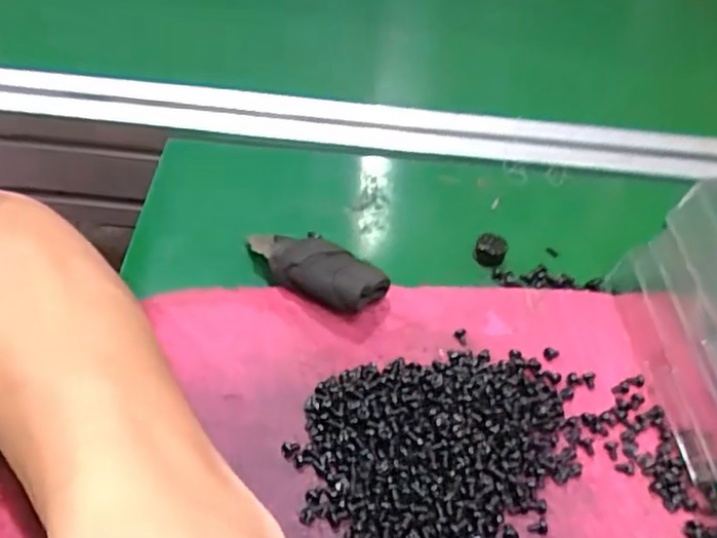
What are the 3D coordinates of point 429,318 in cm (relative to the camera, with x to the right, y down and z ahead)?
(2.9, 2.1, 29.3)

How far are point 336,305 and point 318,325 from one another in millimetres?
11

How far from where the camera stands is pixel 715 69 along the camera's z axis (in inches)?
51.10

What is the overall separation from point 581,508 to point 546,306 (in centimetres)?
8.9

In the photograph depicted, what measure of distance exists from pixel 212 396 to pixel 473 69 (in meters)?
1.12

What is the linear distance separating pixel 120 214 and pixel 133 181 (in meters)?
0.03

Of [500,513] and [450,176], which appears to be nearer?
[500,513]

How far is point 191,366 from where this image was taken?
0.868 ft

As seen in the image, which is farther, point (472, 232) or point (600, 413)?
point (472, 232)

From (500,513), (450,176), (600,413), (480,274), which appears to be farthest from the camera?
(450,176)

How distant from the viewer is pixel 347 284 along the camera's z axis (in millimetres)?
275

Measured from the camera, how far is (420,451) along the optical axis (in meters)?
0.24

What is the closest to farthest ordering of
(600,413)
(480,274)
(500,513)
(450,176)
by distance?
(500,513)
(600,413)
(480,274)
(450,176)

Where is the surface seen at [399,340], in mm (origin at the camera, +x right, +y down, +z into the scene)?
(17, 29, 286)

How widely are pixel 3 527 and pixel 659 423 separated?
0.23 metres

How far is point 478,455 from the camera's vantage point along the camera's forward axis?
245mm

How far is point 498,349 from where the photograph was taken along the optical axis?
28.5 cm

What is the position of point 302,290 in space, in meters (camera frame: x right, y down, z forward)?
(-0.023, 0.009, 0.285)

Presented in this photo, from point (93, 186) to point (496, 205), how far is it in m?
0.24

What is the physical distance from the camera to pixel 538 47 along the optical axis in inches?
51.86

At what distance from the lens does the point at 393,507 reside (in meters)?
0.23

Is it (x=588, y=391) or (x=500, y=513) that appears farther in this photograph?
(x=588, y=391)

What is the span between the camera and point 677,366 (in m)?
0.28
